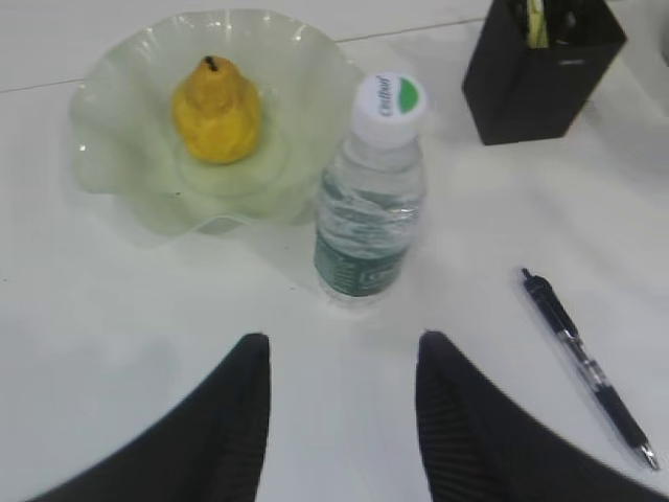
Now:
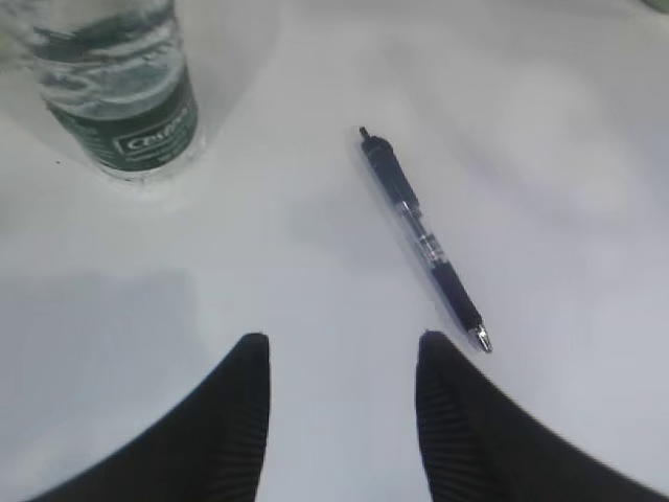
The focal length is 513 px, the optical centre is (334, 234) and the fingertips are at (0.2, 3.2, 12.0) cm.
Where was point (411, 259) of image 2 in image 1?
[575, 383]
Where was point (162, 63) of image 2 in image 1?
[399, 232]
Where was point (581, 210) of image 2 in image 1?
out of view
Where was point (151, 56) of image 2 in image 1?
[395, 226]
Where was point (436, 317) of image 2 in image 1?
[602, 437]
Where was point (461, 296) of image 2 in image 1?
[626, 417]
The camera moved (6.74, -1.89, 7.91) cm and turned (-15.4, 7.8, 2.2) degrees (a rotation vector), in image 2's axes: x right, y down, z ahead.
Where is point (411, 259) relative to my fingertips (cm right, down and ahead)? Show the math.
In image 1: (575, 383)
Lens distortion: small
With the camera's turn undone = (575, 383) rotated by (15.4, -7.8, -2.2) degrees = (490, 230)
Shift in x = 490 - 411 = 79 px
Pixels from centre = 490 - 334 = 156 px
Depth = (focal length * move right - pixels from centre * move ahead) / shift = (513 * 6.74 - 156 * 7.91) / 79 = (3457.62 - 1233.96) / 79 = 2223.66 / 79 = 28.1 cm
Right of the camera = (x - centre x) * depth / focal length = (411 - 334) * 28.1 / 513 = 4.2 cm
Down from the camera = (y - centre y) * depth / focal length = (259 - 234) * 28.1 / 513 = 1.4 cm
Offset = (right, down, depth) - fingertips = (4.2, 1.4, 28.1) - (0.2, 3.2, 12.0) = (4.0, -1.8, 16.1) cm
Is that point where the fingertips would close? no
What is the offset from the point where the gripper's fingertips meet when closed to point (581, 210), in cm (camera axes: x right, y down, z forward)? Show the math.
In image 1: out of view, so can't triangulate
Depth ~ 31.3 cm
Right of the camera ~ 14.9 cm
Down from the camera ~ -1.5 cm
Offset = (right, down, depth) - fingertips = (14.9, -1.5, 31.3) - (0.2, 3.2, 12.0) = (14.7, -4.7, 19.3) cm
Is that point where the fingertips would close? no
